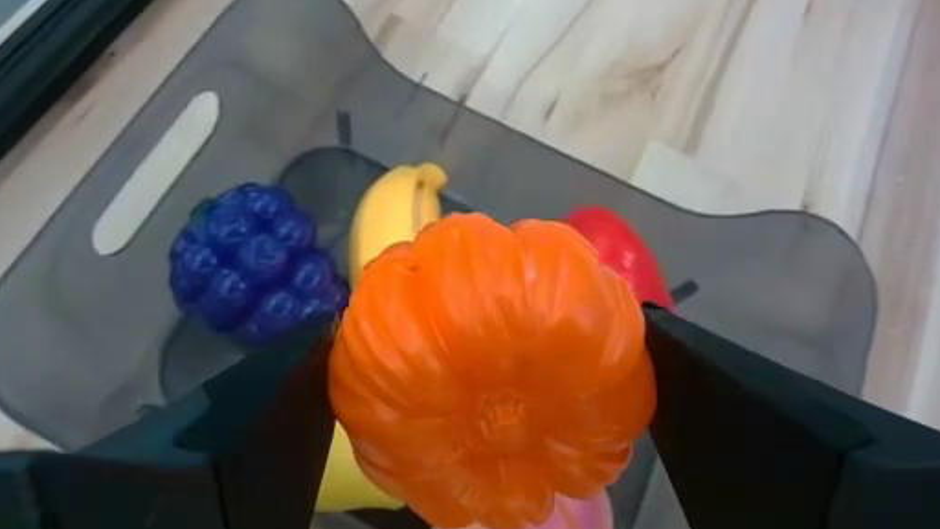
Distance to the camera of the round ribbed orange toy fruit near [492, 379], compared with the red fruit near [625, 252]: closer.
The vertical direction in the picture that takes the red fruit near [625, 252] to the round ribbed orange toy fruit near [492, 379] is down.
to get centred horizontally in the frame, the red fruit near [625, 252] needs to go left.
